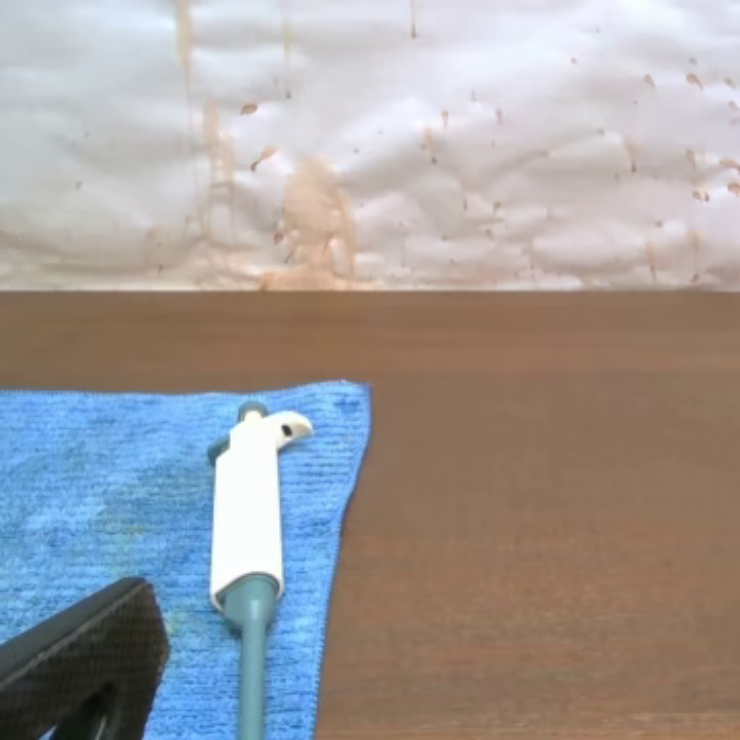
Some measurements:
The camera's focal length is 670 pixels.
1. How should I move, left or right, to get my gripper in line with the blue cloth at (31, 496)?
left
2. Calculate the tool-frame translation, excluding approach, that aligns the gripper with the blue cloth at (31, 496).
0.247 meters left and 0.145 meters down
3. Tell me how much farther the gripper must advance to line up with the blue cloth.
0.202 meters
